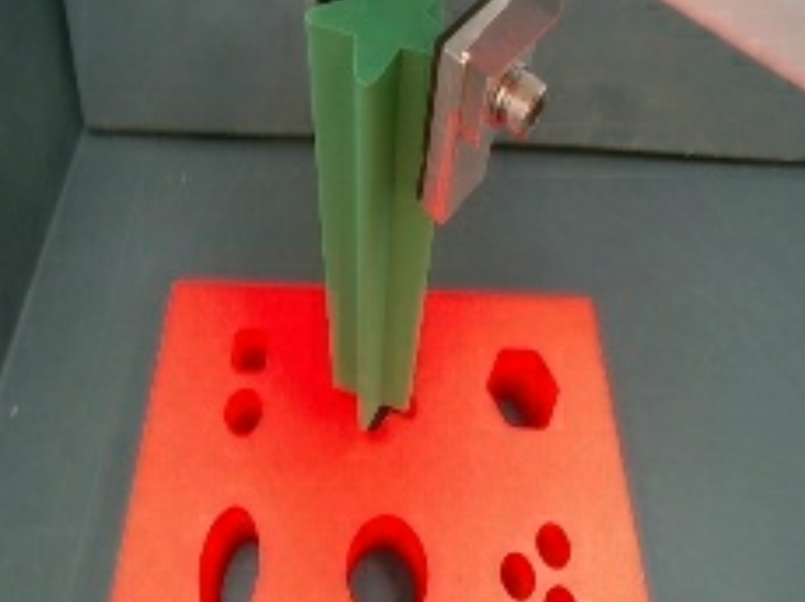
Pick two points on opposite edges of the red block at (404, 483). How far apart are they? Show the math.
Actual size ≈ 22.8 cm
Edges: (138, 483), (624, 483)
Size in the image = 624 - 138 = 486 px
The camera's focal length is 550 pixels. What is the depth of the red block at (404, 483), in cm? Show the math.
Depth = focal length × actual size / size in the image = 550 × 22.8 / 486 = 25.8 cm
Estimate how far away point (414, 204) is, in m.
0.147
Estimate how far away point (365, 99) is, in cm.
11.9
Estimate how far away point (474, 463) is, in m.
0.261
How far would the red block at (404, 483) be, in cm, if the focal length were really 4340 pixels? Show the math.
Depth = focal length × actual size / size in the image = 4340 × 22.8 / 486 = 203.6 cm
